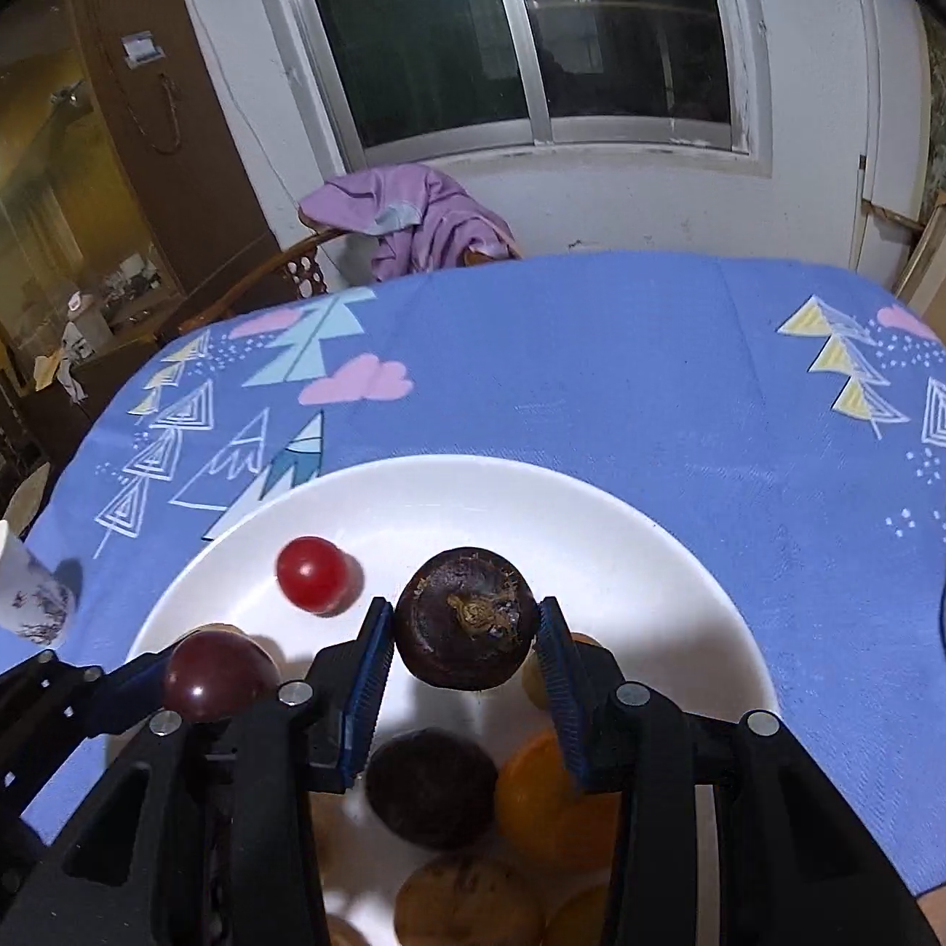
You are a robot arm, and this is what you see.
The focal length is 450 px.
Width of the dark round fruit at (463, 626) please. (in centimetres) Maybe 3.7 centimetres.
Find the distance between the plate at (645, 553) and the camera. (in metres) It's 0.148 metres away.
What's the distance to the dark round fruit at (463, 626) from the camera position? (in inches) 4.3 inches from the camera.
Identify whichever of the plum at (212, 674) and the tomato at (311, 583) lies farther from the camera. The tomato, it's more distant.
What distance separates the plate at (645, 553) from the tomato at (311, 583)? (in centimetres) Roughly 12.6 centimetres.
